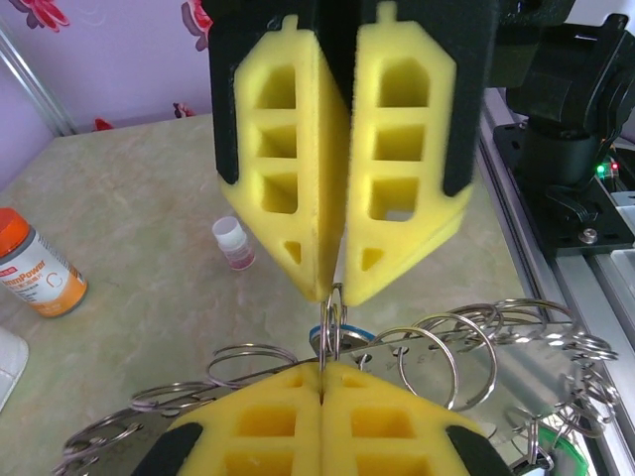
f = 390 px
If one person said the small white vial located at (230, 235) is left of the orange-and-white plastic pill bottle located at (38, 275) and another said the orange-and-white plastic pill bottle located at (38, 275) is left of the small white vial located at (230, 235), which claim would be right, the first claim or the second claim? the second claim
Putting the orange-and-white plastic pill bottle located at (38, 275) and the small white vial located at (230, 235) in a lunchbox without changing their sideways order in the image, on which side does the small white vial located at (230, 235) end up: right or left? right
